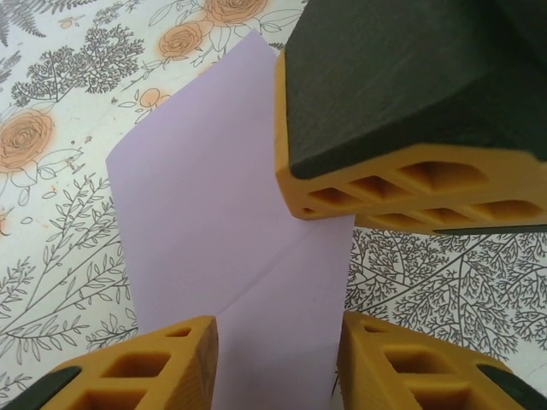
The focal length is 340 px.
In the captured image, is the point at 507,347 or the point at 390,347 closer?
the point at 390,347

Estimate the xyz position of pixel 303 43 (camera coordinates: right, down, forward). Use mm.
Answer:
(7, -32, 67)

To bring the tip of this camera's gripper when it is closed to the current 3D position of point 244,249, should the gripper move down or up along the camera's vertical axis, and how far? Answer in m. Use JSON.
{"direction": "up", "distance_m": 0.020}

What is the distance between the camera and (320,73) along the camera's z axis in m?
0.057

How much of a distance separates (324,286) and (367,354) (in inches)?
0.96

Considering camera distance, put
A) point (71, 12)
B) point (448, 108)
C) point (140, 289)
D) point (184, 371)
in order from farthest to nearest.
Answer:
point (71, 12) → point (140, 289) → point (184, 371) → point (448, 108)

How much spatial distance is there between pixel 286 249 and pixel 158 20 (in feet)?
0.597

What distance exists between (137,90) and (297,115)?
15.5cm

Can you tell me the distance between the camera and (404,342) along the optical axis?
7.2 centimetres

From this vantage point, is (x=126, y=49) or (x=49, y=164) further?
(x=126, y=49)

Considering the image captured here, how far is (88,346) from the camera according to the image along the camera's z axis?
0.133m

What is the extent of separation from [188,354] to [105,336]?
0.275 feet

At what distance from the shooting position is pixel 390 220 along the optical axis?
74 millimetres

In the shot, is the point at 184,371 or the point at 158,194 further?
the point at 158,194

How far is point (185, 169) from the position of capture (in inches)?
5.77

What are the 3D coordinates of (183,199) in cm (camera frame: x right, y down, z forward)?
(-3.6, -0.2, 14.1)

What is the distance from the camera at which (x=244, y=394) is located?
0.103 m

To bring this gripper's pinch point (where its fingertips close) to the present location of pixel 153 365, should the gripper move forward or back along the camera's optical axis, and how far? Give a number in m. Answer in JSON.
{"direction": "back", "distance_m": 0.021}

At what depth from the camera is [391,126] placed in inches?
1.53

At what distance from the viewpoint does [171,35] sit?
199mm

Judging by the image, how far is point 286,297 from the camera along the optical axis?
9.7cm

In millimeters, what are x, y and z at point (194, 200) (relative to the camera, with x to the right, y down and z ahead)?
(-31, -2, 137)

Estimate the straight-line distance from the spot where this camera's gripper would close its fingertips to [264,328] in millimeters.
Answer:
7

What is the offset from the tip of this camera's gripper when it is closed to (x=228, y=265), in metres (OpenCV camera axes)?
(-0.016, -0.014, 0.023)

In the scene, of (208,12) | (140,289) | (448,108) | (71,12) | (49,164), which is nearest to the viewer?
(448,108)

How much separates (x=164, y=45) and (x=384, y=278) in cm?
17.5

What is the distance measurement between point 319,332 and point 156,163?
0.109 m
